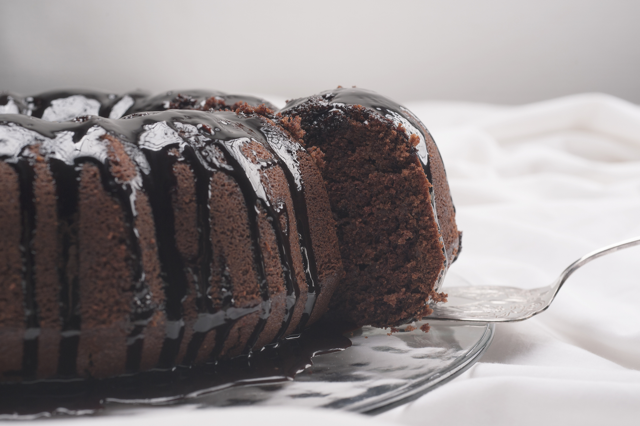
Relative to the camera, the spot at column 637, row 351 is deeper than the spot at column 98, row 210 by 5.7 cm.
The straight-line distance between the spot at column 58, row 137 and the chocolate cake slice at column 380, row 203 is 11.3 cm.
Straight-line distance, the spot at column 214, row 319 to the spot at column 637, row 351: 15.4 cm.
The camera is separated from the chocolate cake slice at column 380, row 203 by 30.5 cm.
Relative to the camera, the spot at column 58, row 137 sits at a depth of 25.6 cm.
